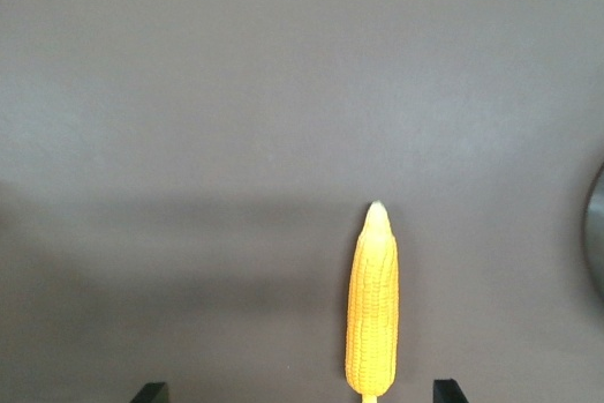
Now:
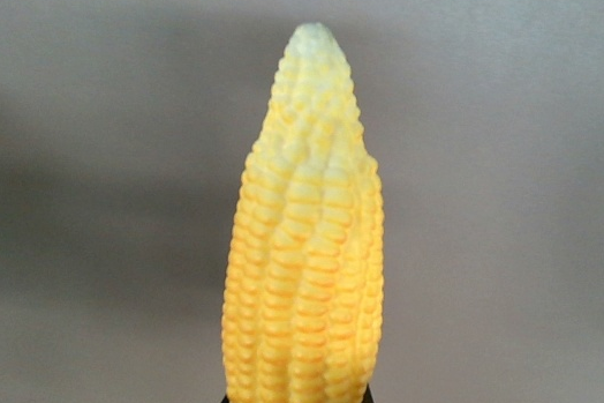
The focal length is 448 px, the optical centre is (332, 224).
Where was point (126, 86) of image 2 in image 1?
[149, 201]
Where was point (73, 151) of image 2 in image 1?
[108, 256]
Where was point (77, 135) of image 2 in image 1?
[112, 243]
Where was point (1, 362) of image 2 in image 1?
out of view
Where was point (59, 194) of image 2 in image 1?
[96, 292]
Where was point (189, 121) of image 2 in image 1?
[196, 221]
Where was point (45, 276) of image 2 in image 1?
[80, 367]
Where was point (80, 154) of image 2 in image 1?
[114, 257]
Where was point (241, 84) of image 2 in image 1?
[232, 189]
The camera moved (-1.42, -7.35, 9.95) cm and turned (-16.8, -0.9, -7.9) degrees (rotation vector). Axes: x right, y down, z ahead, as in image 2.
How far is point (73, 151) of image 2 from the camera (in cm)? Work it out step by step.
Same point in image 1: (108, 256)
Lens distortion: small
With the camera's turn undone = (108, 256) rotated by (16.8, 0.9, 7.9) degrees = (117, 92)
Disparity in y = 92 - 151 = -59 px
Pixels from centre = 92 - 224 = -132 px
Depth = (focal length × move down - pixels from centre × move ahead) / disparity = (448 × (-7.35) - (-132) × 9.95) / (-59) = (-3292.8 - (-1313.4)) / (-59) = -1979.4 / (-59) = 33.5 cm
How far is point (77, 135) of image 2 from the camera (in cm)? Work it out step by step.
Same point in image 1: (112, 243)
Lens distortion: small
With the camera's turn undone = (112, 243) rotated by (16.8, 0.9, 7.9) degrees = (121, 78)
Disparity in y = 78 - 135 = -57 px
Pixels from centre = 78 - 224 = -146 px
Depth = (focal length × move down - pixels from centre × move ahead) / disparity = (448 × (-7.35) - (-146) × 9.95) / (-57) = (-3292.8 - (-1452.7)) / (-57) = -1840.1 / (-57) = 32.3 cm
